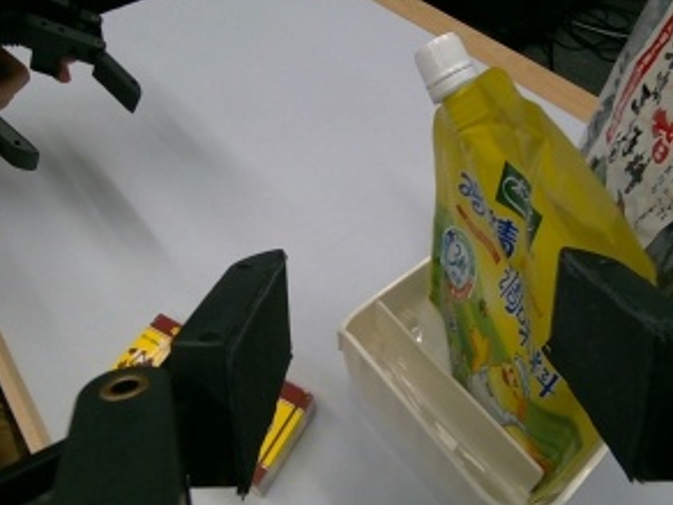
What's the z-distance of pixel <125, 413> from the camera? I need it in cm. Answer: 6.3 centimetres
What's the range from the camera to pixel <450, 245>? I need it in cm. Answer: 27.4 centimetres
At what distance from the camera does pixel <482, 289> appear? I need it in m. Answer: 0.242 metres
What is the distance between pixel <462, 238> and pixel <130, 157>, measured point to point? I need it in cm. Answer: 33.9 centimetres
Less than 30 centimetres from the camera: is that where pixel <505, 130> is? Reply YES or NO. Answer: YES
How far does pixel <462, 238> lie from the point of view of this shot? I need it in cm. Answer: 26.1 centimetres
